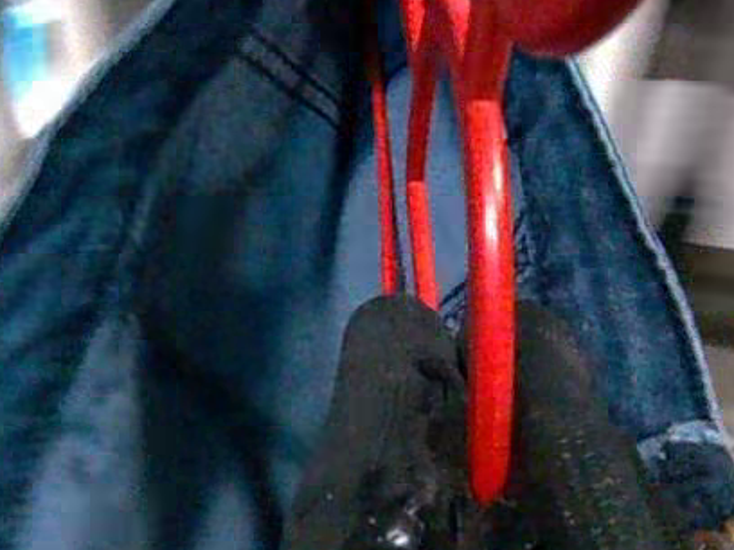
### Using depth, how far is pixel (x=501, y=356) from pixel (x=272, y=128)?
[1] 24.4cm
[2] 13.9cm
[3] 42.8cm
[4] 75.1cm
2

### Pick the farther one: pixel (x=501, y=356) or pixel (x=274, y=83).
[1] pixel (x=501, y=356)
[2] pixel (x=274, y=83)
2

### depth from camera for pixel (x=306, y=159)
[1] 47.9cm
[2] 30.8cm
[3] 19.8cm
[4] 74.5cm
3

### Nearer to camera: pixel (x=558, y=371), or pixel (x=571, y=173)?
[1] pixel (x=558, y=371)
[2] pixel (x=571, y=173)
1

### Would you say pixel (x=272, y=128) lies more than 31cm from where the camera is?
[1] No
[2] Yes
1

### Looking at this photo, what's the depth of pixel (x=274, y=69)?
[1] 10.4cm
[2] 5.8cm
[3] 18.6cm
3

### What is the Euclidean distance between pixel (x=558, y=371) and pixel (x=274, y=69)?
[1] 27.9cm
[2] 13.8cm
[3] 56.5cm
2

